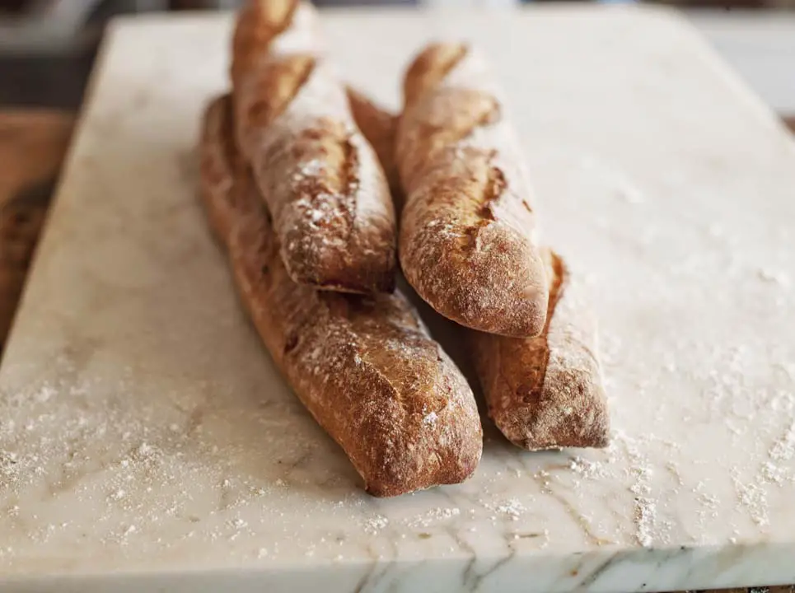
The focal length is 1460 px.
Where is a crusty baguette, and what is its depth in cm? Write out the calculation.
Location: (343, 344)
Edges: (201, 147), (455, 483)
Size in the image = √((455 - 201)² + (483 - 147)²) = 421 px
Physical size ≈ 24.0 cm
Depth = focal length × physical size / size in the image = 1460 × 24.0 / 421 = 83.2 cm
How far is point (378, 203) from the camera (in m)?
0.892
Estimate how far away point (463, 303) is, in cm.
80.4
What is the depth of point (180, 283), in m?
0.991
